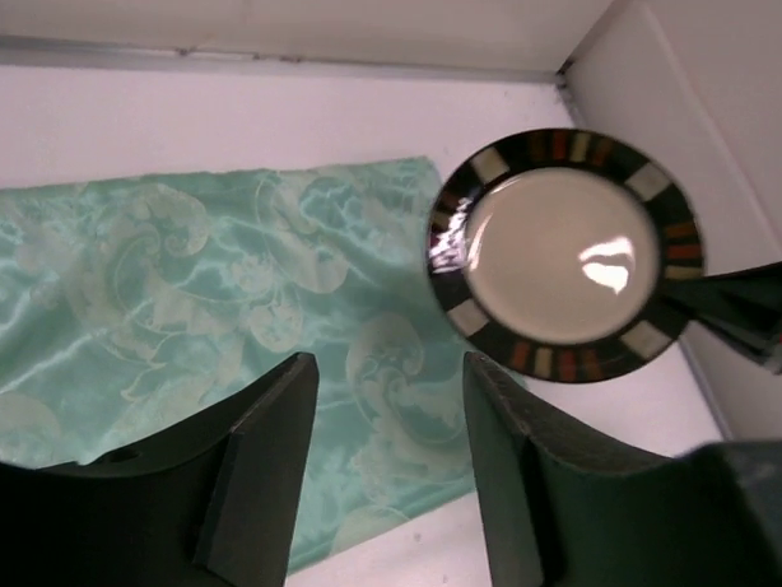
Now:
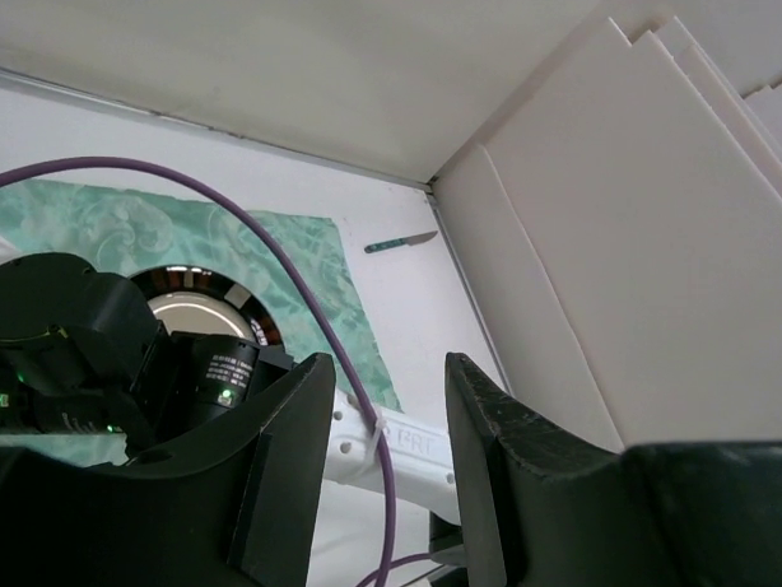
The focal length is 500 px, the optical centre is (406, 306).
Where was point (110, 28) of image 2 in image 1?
out of view
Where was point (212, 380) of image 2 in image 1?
moved
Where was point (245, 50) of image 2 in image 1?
out of view
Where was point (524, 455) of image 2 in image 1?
on the gripper
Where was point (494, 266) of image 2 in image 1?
hidden
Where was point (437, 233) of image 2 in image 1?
hidden
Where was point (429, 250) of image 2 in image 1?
hidden
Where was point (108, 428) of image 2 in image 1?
moved
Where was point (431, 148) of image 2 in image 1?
[562, 20]
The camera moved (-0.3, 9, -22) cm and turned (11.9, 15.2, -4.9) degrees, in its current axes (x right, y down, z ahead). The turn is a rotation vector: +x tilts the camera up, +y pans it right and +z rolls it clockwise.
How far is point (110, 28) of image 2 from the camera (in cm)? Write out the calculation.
Same point in image 1: out of view, so can't triangulate
Depth ≈ 61.6 cm
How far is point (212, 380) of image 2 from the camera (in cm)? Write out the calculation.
Same point in image 1: it moved, so can't triangulate
Depth ≈ 30.4 cm
